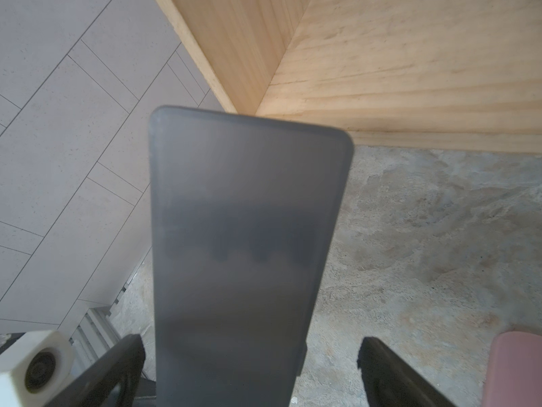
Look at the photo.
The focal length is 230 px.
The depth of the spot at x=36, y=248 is 16.0 in.
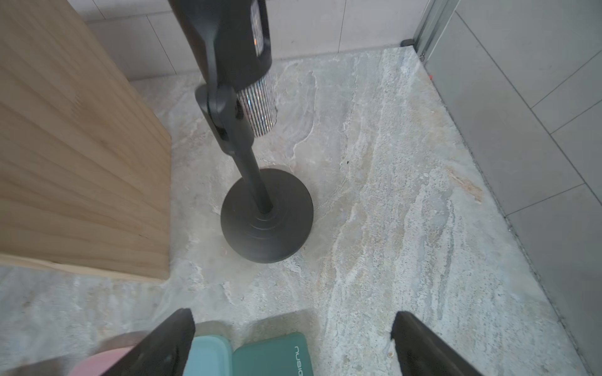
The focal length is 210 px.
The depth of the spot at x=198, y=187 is 11.3 in.
